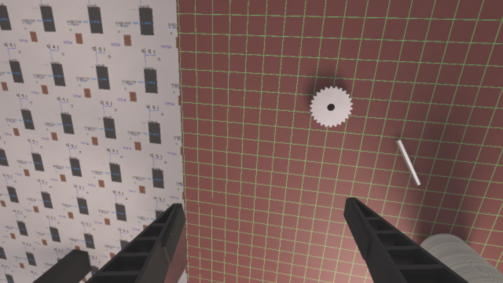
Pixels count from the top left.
Operator: Camera view: the driver bit near column 408, row 162 left or right of the gripper? Format: JSON
Robot: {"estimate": "right"}
Operator: If the end effector should aim straight at the surface at column 195, row 49, what in-plane move is needed? [meters] Format: JSON Positive means right and down.
Robot: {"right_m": -0.073, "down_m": -0.081}
Operator: To center the gear near column 337, row 109 on the gripper's axis, what sideways and vertical motion is required? [meters] Format: JSON Count right and down as positive.
Robot: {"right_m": 0.080, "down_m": -0.027}
Operator: How far in front of the end effector tip, along its axis, is the driver bit near column 408, row 162? [meters] Format: JSON
Robot: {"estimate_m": 0.101}
Operator: Along the approach axis only, how far from the fingertips to the gear near column 337, row 109? [meters] Format: JSON
Robot: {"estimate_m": 0.118}
